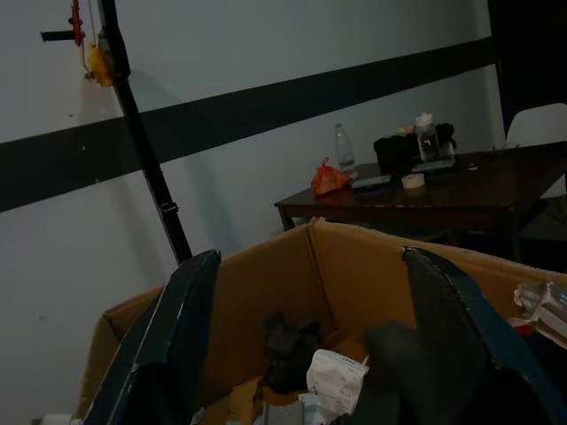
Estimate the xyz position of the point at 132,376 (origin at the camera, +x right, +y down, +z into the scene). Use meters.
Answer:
(-0.027, 0.031, 0.065)

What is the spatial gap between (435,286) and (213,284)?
0.194ft

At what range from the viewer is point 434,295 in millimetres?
90

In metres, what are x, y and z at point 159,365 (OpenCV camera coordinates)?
(-0.024, 0.030, 0.068)

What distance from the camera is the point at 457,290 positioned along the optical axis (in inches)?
3.24

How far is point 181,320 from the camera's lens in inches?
3.01

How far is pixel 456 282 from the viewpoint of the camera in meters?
0.09

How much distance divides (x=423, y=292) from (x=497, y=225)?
0.84 metres

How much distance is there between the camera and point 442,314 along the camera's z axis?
85mm

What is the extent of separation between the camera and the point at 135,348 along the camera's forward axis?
7.0 cm

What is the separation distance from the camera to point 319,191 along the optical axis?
117.3 centimetres

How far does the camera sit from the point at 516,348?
2.72 inches

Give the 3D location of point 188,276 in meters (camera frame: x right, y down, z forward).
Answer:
(-0.024, 0.018, 0.090)

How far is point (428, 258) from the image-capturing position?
9.8cm
